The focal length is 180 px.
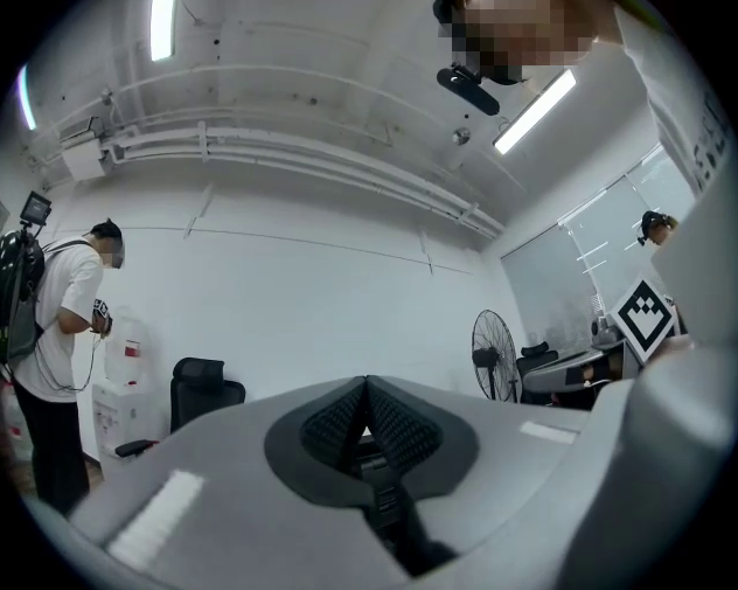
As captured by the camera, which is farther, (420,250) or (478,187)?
(478,187)

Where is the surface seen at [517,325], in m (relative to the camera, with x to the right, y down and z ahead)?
(2.197, 0.462, 2.128)

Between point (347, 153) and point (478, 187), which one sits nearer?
point (347, 153)

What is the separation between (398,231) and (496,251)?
1857 mm

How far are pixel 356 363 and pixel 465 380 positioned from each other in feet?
4.087

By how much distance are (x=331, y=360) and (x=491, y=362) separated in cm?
137.1

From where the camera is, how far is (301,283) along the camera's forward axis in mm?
1359

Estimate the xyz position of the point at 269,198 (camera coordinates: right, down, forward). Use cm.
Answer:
(-104.6, -101.3, 154.4)

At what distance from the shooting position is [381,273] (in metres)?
1.731

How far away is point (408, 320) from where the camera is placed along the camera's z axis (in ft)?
5.386

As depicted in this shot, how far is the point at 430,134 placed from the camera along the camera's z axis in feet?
6.490

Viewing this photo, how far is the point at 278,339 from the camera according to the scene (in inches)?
44.82

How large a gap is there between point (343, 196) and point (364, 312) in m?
1.491

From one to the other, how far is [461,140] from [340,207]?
58.17 inches

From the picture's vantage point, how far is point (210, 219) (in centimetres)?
119.6

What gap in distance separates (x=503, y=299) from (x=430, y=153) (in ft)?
8.562

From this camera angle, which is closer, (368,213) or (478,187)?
(368,213)

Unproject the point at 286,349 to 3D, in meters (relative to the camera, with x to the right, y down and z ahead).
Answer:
(-0.574, 0.387, 1.135)

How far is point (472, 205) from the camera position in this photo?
195.0cm

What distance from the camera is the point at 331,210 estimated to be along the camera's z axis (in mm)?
1810

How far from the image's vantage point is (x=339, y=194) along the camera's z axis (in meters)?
1.980

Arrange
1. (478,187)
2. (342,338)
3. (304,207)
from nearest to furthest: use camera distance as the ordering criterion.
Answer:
(342,338), (304,207), (478,187)

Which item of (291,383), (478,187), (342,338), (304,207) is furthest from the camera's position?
(478,187)
